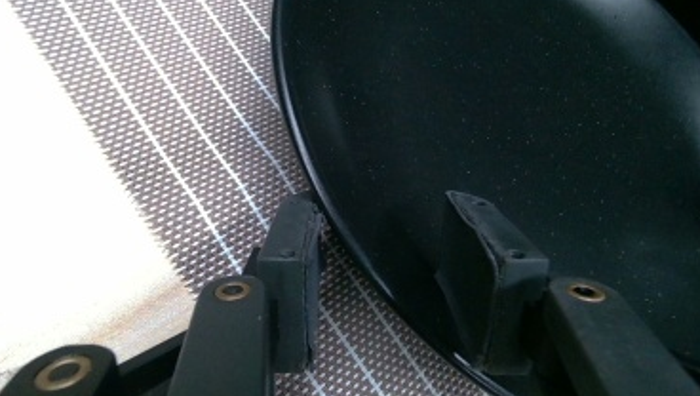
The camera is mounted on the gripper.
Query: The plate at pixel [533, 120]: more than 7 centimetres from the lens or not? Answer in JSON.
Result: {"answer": true}
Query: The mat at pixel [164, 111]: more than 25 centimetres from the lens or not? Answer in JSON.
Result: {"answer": false}
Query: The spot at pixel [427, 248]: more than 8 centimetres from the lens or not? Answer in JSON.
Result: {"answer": true}
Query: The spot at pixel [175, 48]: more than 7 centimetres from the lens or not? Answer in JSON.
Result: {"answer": true}
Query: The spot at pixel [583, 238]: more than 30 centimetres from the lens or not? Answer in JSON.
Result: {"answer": false}
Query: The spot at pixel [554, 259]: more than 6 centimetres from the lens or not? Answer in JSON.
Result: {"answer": true}
